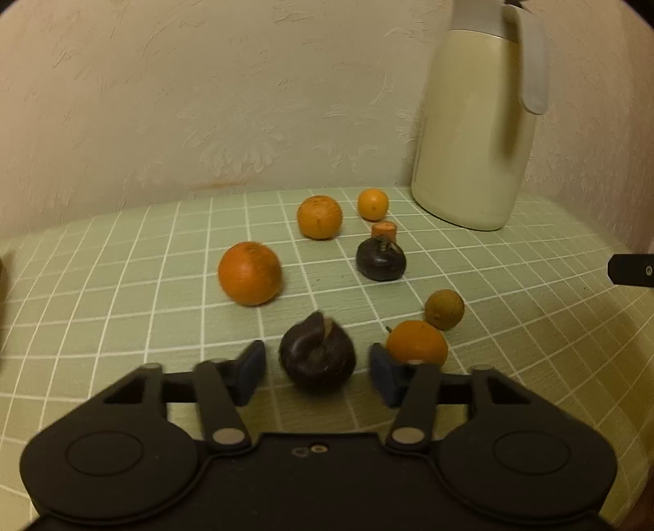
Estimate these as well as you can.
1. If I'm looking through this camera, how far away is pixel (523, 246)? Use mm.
Roughly 286mm.
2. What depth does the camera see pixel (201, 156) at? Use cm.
Roughly 30.8cm.
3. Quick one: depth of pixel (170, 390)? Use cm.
Roughly 8.7cm.
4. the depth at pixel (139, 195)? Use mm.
Roughly 309mm.
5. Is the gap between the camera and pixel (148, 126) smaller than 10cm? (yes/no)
No.
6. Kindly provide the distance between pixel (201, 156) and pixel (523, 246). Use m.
Roughly 0.377m.
